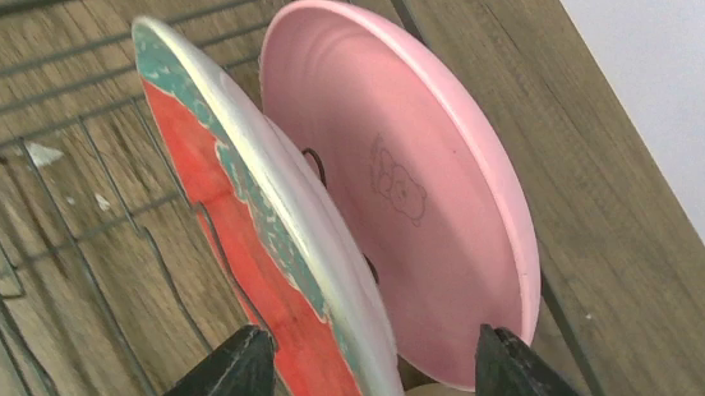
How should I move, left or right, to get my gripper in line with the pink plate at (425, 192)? I'm going with right.
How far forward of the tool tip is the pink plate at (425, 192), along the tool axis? That'd be 0.14 m.
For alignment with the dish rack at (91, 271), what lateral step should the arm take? 0.16 m to the left, roughly.
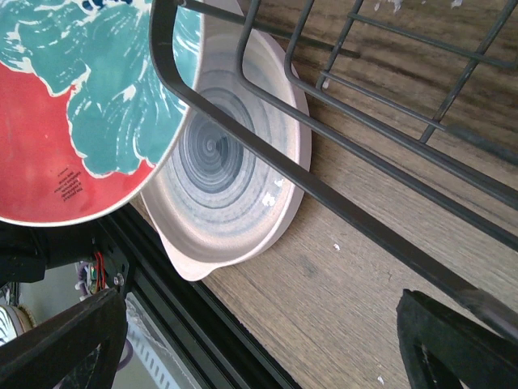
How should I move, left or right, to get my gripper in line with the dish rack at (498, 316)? I'm going with right.
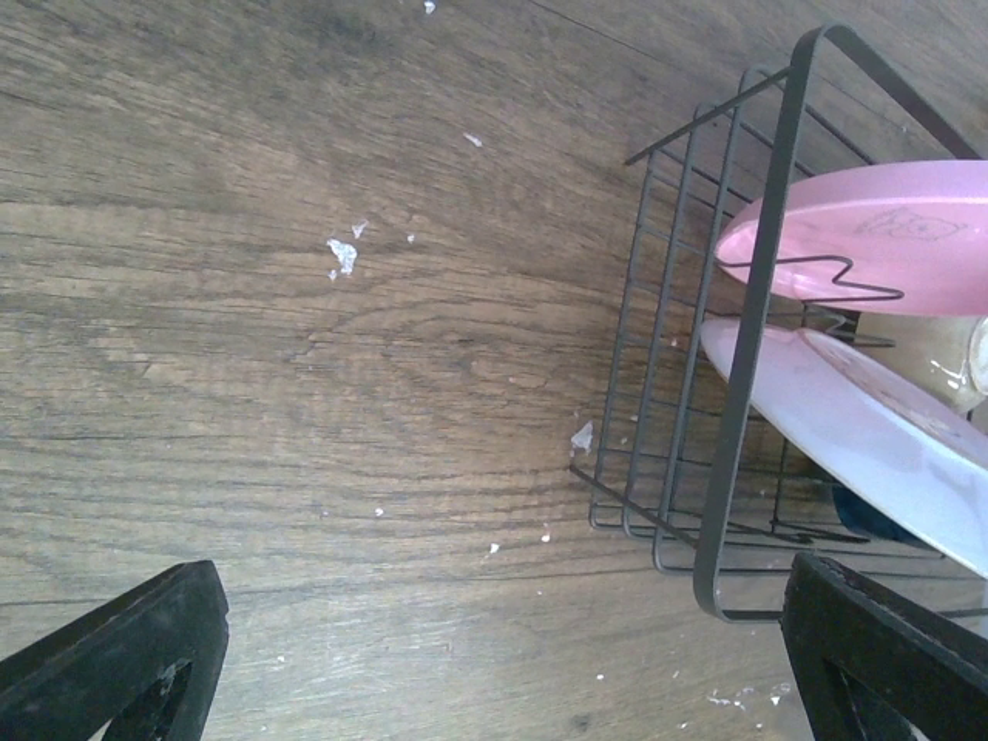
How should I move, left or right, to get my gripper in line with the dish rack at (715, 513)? I'm going with right.
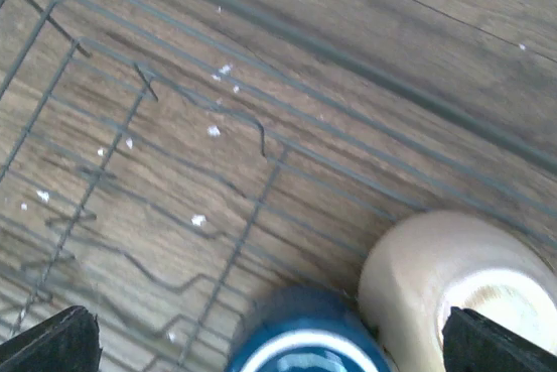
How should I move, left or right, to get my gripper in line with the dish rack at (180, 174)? I'm going with left.
